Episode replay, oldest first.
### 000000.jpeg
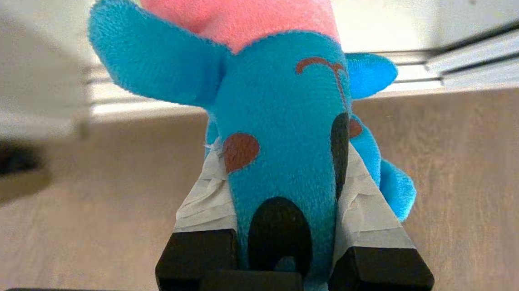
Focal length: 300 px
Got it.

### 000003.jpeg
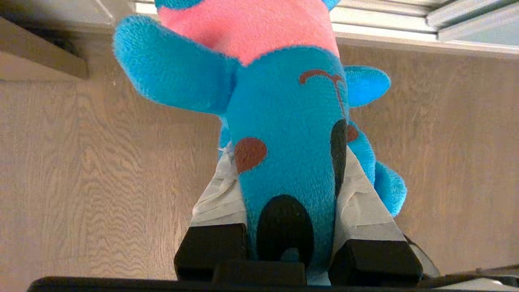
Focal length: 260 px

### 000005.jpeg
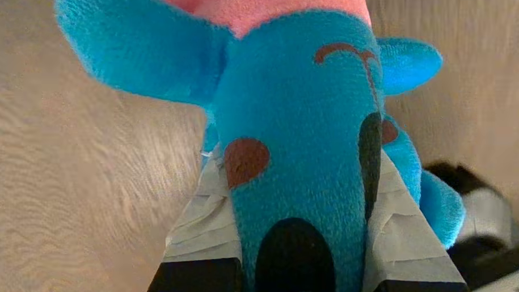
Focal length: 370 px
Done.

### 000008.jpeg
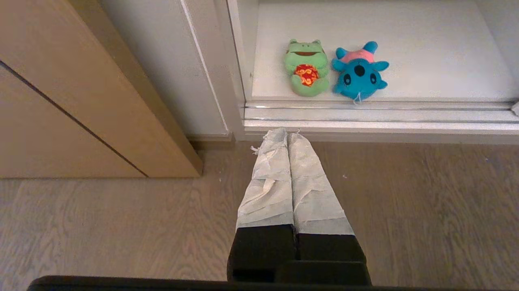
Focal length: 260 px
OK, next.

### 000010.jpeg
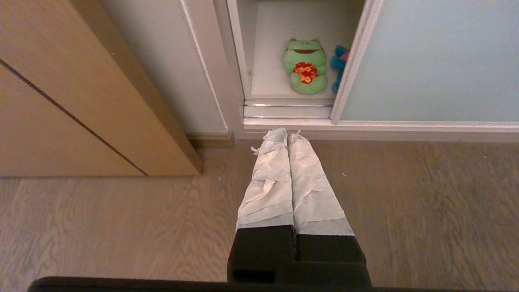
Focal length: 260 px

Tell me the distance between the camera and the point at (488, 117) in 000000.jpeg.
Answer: about 0.812 meters
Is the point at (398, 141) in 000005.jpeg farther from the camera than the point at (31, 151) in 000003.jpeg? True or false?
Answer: false
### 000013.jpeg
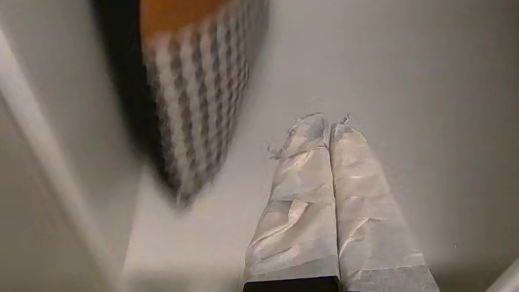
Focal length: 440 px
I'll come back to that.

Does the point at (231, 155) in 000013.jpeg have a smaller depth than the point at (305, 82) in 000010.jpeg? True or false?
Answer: true
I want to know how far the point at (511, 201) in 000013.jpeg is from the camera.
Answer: about 0.553 meters
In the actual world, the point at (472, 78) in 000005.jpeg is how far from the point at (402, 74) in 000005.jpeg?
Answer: about 0.693 meters
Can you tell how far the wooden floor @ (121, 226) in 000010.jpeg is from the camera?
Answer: about 0.736 meters
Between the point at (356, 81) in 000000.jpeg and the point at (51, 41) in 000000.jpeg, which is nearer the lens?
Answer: the point at (356, 81) in 000000.jpeg
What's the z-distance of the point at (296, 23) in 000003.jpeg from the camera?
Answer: about 0.113 meters
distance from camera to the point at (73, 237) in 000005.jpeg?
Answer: about 0.654 meters
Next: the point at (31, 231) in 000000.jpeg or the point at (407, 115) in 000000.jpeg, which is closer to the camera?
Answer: the point at (31, 231) in 000000.jpeg
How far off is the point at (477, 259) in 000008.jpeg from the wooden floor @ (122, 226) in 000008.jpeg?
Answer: about 0.940 meters
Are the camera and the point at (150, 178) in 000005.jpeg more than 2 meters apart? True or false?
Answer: false
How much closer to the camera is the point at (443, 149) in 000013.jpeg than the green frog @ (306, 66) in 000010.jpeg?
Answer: 0.137 meters
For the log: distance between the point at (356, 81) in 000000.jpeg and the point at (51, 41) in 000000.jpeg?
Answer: about 0.464 meters
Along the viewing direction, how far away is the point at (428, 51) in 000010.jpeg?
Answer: about 0.510 meters
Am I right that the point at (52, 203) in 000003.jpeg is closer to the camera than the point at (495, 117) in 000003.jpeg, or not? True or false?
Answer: true
